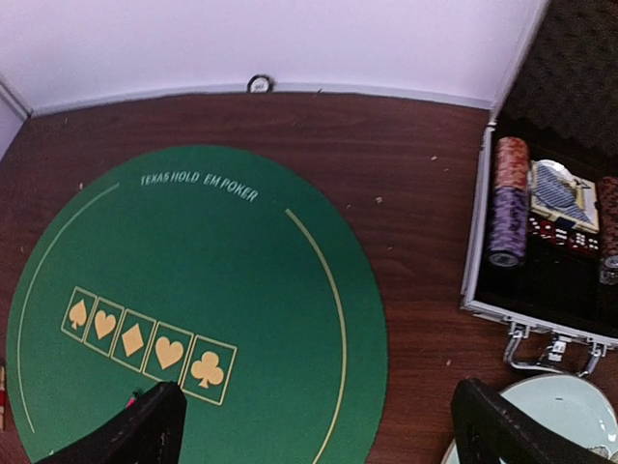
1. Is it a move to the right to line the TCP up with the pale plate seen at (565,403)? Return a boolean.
true
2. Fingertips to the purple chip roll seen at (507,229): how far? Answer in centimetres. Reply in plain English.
Distance from the fingertips to the purple chip roll seen at (507,229): 24.0 cm.
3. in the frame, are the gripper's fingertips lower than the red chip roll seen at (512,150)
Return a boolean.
True.
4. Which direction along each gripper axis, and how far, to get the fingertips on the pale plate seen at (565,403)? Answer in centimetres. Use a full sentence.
Measured from the fingertips in the gripper's own frame, the pale plate seen at (565,403) lies 22.4 cm right, 13.8 cm down and 6.3 cm forward.
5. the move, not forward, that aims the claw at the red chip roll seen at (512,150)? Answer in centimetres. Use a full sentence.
Along its own axes, the gripper should go toward the red chip roll seen at (512,150) by 20.1 cm right and 4.6 cm up.
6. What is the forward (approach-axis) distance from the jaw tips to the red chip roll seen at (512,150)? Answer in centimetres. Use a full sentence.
To be level with the red chip roll seen at (512,150), the gripper must still advance 23.5 cm.
